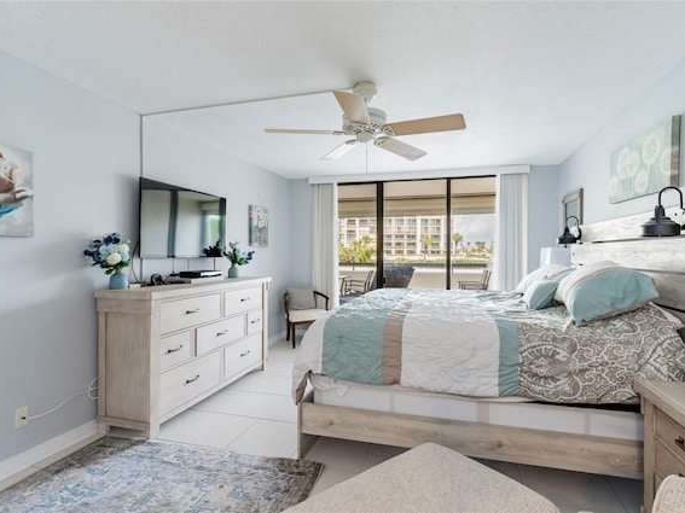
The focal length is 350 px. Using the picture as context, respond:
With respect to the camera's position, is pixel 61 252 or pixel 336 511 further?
pixel 61 252

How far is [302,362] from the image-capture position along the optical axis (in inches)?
81.8

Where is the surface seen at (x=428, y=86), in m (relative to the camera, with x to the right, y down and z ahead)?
(0.60, -1.18, 2.40)

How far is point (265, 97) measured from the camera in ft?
8.60

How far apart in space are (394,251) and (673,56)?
12.8ft

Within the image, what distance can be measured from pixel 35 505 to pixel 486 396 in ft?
7.74

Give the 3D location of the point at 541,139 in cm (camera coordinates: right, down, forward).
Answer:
(204, -120, 348)

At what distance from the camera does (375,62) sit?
2.09 meters

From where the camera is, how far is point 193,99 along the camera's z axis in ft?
8.89

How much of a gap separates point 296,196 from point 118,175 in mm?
2953

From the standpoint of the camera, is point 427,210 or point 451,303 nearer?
point 451,303

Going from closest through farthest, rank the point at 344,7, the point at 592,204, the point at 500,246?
the point at 344,7
the point at 592,204
the point at 500,246

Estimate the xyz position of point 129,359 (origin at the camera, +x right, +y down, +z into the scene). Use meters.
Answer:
(-1.48, 0.72, 2.49)

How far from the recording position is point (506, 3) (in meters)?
1.57

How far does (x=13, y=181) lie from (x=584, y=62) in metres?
3.48

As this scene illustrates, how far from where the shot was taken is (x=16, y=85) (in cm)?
216

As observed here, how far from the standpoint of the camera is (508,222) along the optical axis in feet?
15.1

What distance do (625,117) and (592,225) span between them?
0.96 meters

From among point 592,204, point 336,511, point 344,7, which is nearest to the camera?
point 336,511

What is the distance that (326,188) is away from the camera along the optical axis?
5382 mm

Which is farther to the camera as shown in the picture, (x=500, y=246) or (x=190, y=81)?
(x=500, y=246)

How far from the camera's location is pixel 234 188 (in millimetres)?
4270

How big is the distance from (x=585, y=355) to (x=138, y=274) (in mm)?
3213
